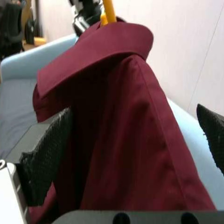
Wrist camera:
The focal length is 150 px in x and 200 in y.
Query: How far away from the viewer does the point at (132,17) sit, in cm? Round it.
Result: About 83 centimeters
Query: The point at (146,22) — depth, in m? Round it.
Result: About 0.74 meters
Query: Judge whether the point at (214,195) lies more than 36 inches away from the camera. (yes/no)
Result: No
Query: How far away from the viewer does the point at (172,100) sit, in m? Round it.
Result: About 0.67 meters
